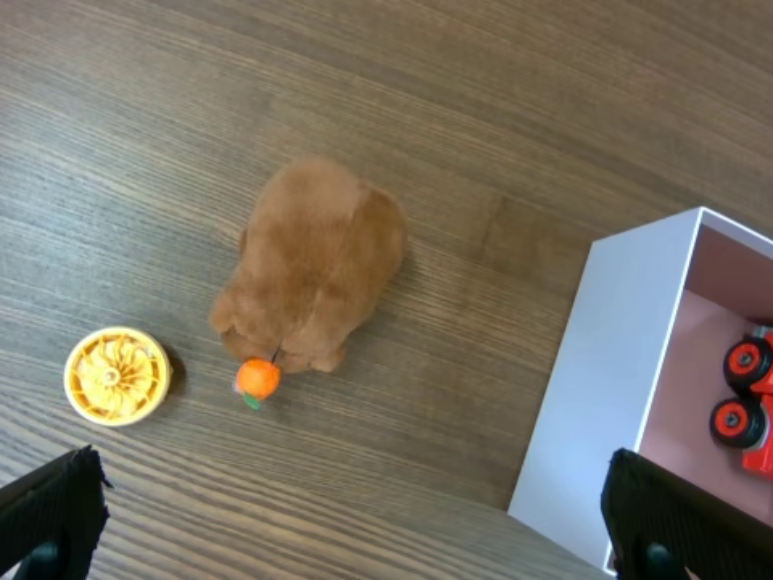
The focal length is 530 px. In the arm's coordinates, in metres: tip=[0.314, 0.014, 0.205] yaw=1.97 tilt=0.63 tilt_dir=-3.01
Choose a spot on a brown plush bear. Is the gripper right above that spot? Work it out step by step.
Brown plush bear: at (326, 232)
Going straight down, the gripper lands at: (286, 401)
Gap right in the picture ≈ 0.011 m
Gap up in the picture ≈ 0.079 m
Picture right, in the arm's axes = (cos(yaw), sin(yaw)) = (cos(1.97), sin(1.97)) = (-0.389, 0.921)
Picture up, in the arm's axes = (-sin(yaw), cos(yaw)) = (-0.921, -0.389)
Move = gap right × picture right + gap up × picture up = 0.011 × (-0.389, 0.921) + 0.079 × (-0.921, -0.389) = (-0.077, -0.021) m
New position = tip + move = (0.314, 0.014) + (-0.077, -0.021) = (0.237, -0.007) m
Distance to move = √((-0.077)² + (-0.021)²) = 0.080 m
Lined up (within 0.02 m)? 0.080 ≥ 0.02, so no
